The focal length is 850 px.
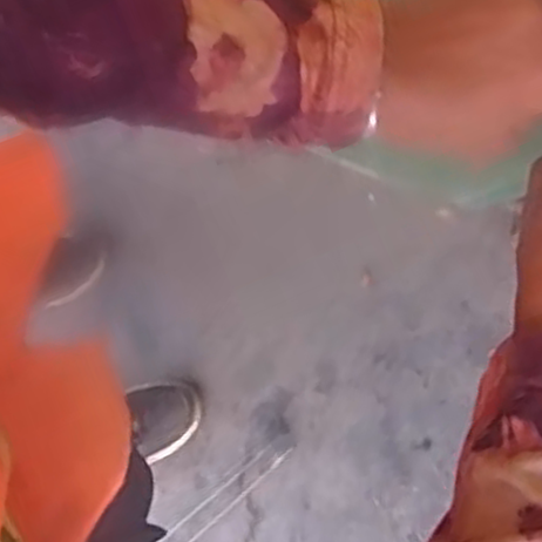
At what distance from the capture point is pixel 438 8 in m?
0.331

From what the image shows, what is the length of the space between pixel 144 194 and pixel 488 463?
41.81 inches

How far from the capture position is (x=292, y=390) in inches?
51.55

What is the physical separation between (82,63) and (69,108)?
0.093ft

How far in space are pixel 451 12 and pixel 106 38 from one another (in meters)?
0.135

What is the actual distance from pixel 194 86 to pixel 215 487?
103.0cm

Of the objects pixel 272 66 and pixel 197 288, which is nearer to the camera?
pixel 272 66

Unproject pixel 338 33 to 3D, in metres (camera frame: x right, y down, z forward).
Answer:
(0.026, -0.093, 0.321)

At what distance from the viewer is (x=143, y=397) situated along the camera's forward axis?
125.9cm

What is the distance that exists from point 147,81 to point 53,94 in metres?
0.038

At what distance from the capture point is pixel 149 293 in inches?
53.33

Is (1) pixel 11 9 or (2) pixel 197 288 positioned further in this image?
(2) pixel 197 288

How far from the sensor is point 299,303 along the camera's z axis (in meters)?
1.334

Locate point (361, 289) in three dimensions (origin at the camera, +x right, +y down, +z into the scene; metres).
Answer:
(0.142, 0.024, 1.348)

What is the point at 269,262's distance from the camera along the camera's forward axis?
133.7 centimetres

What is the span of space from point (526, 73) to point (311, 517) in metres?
1.157

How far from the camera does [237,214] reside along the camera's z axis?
1.335m

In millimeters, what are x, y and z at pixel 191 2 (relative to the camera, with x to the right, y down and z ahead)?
(-30, -103, 313)

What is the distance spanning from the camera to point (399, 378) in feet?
4.521

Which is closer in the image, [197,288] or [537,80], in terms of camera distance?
[537,80]

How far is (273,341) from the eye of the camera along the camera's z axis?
1331mm
